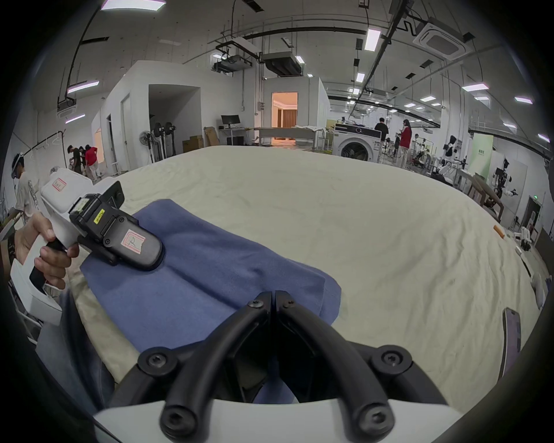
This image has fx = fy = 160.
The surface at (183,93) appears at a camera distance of 3929mm.
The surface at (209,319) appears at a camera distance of 106mm.
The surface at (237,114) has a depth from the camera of 5761mm.
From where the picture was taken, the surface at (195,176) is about 455mm away.
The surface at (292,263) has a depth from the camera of 138mm.
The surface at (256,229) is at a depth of 240mm.
